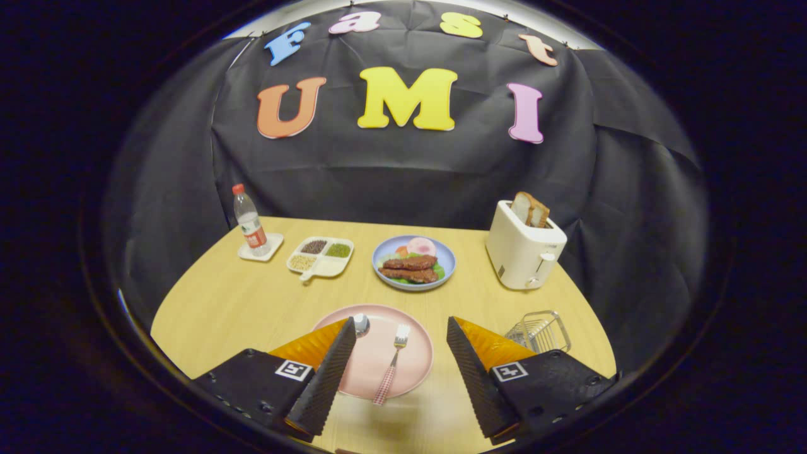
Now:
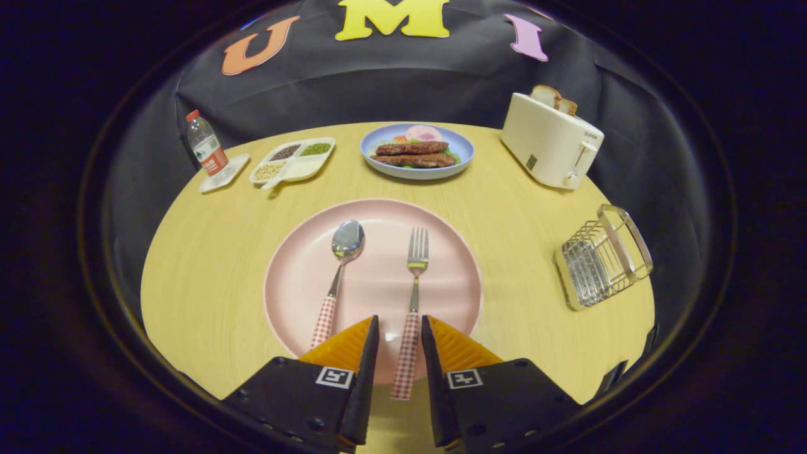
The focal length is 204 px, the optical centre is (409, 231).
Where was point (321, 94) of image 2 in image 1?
[344, 188]
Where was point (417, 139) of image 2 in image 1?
[415, 251]
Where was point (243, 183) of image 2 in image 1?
[280, 264]
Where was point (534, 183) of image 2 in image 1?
[501, 287]
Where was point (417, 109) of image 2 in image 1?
[422, 211]
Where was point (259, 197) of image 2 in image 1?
[294, 282]
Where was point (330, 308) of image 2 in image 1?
hidden
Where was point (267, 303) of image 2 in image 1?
hidden
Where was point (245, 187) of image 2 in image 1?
[282, 269]
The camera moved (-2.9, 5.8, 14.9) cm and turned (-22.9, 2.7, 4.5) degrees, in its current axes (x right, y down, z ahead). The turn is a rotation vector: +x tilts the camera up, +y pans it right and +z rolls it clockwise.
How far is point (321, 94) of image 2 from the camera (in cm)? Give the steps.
In image 1: (344, 188)
Lens distortion: too large to triangulate
Estimated depth ≈ 43.8 cm
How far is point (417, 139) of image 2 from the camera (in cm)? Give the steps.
In image 1: (415, 251)
Lens distortion: too large to triangulate
Estimated depth ≈ 37.5 cm
